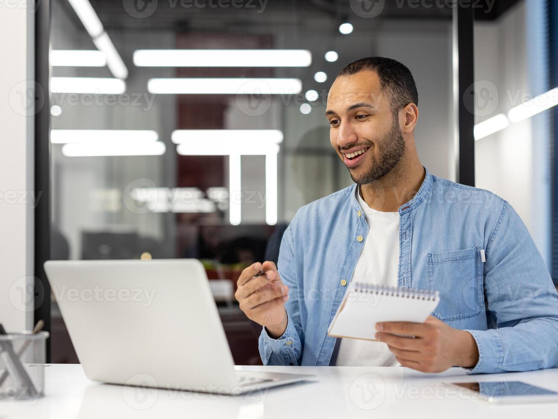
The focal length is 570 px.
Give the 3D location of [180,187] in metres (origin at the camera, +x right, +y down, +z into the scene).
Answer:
(-0.40, -0.09, 2.35)

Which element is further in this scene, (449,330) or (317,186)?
(317,186)

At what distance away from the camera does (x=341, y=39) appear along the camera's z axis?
236 centimetres

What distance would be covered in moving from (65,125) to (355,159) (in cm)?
131

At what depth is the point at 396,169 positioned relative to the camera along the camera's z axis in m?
1.73

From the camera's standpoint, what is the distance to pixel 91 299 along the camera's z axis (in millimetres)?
1010

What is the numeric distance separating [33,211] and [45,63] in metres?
0.60

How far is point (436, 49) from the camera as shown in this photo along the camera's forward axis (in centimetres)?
233

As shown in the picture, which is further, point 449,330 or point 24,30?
point 24,30

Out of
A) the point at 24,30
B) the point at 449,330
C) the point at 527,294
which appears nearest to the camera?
the point at 449,330

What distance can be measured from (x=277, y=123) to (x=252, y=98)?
0.15 metres

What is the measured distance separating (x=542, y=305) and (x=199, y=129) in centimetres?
150

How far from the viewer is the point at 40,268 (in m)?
2.31

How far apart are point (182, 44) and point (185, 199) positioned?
2.10ft

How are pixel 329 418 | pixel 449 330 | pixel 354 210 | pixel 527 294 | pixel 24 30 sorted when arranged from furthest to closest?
pixel 24 30, pixel 354 210, pixel 527 294, pixel 449 330, pixel 329 418

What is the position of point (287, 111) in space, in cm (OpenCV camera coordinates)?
(4, -40, 234)

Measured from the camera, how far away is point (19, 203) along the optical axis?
7.40ft

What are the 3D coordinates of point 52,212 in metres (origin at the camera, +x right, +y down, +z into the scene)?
(-0.93, 0.01, 2.35)

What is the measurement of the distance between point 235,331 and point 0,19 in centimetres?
156

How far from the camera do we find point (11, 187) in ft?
7.39

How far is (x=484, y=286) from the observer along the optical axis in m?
1.54

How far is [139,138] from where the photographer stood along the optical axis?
7.74 feet

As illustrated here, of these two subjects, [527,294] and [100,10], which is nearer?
[527,294]
